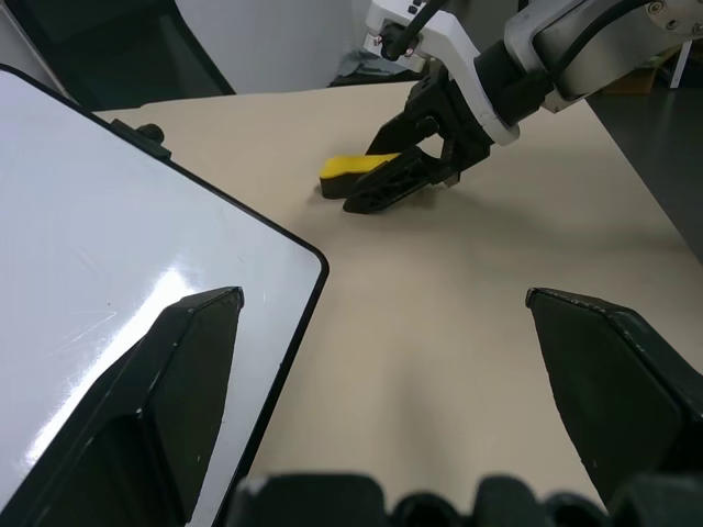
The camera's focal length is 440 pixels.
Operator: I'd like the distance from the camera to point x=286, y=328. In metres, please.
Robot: Relative to the camera, point x=286, y=328 sits at a depth of 0.200 metres.
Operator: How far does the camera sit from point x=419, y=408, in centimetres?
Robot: The distance from the camera to point x=419, y=408 is 19.4 centimetres.
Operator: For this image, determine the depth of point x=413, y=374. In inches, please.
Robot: From the viewpoint of this photo, point x=413, y=374 is 8.2 inches away.
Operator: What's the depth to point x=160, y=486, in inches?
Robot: The camera is separated from point x=160, y=486 by 2.5 inches.
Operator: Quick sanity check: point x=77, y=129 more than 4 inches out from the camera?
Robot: yes
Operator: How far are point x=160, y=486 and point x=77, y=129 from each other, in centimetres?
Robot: Point x=77, y=129 lies at a distance from point x=160, y=486 of about 20.9 centimetres.
